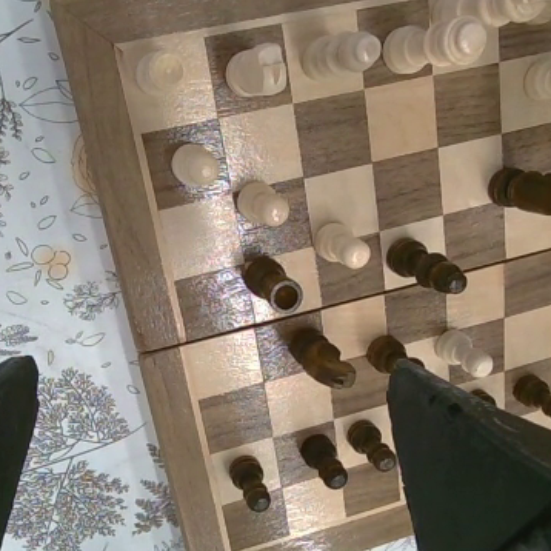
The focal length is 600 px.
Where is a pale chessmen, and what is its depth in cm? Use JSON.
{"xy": [256, 70], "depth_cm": 20.0}
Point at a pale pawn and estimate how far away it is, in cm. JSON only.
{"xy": [454, 347], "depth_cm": 27.8}
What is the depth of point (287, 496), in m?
0.295
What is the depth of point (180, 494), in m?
0.282
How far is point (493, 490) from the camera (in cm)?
9.2
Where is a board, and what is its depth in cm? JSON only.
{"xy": [379, 151], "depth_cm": 25.1}
